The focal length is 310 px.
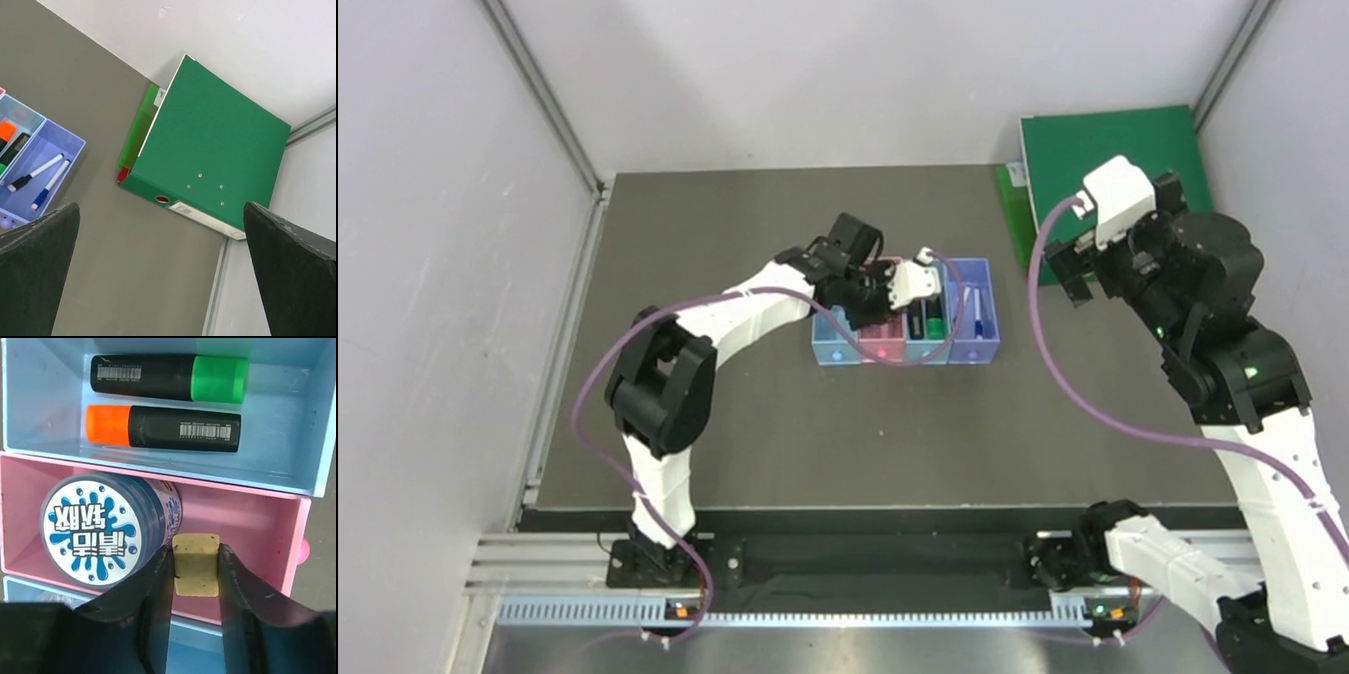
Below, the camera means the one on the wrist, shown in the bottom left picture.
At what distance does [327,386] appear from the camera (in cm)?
13.0

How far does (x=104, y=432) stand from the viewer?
21.0cm

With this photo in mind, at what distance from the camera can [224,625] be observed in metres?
0.098

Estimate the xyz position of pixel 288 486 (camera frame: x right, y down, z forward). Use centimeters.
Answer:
(5.6, -0.9, 13.6)

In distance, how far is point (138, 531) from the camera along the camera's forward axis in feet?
0.510

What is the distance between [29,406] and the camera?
0.181m

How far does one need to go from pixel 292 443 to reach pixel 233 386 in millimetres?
52

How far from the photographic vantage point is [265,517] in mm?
203

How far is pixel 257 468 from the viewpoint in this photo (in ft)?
0.651

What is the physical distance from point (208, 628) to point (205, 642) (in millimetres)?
90

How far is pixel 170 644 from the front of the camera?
0.237m

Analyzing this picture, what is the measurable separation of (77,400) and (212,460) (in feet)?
0.343

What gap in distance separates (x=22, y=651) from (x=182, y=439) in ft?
0.579

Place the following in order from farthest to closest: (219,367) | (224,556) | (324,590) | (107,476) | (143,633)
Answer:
(324,590) → (219,367) → (107,476) → (224,556) → (143,633)

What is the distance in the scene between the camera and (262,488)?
13.6 cm

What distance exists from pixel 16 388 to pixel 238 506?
0.150m

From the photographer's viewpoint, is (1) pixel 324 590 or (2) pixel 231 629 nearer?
(2) pixel 231 629

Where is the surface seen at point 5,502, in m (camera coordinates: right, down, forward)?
(-0.092, -0.002, 0.180)

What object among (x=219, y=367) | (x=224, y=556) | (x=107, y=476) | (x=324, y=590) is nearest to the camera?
(x=224, y=556)

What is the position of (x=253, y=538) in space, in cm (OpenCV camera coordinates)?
(6.0, 2.2, 20.8)

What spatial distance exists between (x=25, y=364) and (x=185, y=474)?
11.1cm

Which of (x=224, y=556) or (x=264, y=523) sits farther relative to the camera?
(x=264, y=523)

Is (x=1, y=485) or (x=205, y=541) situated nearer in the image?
(x=205, y=541)
